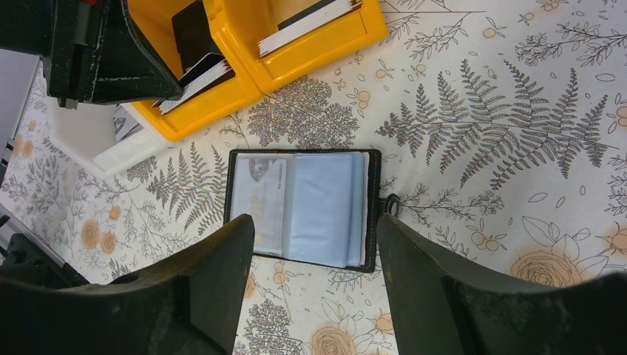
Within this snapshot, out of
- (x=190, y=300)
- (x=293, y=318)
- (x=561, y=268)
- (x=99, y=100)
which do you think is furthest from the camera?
(x=293, y=318)

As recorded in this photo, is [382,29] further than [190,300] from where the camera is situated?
Yes

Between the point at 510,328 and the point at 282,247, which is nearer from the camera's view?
the point at 510,328

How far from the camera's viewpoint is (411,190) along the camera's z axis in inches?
10.28

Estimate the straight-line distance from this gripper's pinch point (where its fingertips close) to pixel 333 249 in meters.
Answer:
0.129

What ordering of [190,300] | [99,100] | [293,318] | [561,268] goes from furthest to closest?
1. [293,318]
2. [99,100]
3. [561,268]
4. [190,300]

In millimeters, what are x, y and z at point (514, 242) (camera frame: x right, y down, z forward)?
(143, 44, 228)

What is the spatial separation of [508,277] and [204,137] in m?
0.339

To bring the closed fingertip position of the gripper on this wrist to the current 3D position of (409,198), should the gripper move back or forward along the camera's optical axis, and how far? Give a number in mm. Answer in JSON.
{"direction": "forward", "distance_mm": 112}

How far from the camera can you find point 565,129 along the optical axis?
222mm

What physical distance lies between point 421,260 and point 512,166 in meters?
0.188

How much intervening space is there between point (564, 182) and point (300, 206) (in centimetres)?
20.0

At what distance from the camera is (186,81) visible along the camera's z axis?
0.311m

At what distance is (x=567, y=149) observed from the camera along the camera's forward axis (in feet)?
0.724

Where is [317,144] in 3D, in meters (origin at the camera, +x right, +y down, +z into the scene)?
(0.001, -0.034, 0.300)

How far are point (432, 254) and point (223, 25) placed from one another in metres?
0.245

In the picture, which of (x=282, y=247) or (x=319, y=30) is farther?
(x=282, y=247)

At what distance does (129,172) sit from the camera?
0.405m

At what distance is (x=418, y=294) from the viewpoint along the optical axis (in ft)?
0.287

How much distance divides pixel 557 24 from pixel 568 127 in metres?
0.077

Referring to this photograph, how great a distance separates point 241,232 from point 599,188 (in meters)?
0.236

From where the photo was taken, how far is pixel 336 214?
0.274 metres

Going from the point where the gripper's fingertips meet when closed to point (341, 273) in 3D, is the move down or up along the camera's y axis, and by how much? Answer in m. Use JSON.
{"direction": "down", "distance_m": 0.062}

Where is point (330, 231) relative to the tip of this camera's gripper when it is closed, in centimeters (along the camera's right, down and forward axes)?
(1.2, 2.5, 12.5)

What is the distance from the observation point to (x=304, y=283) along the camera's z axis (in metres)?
0.292

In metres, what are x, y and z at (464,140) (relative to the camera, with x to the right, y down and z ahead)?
(0.116, -0.032, 0.248)

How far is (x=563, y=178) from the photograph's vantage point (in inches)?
8.66
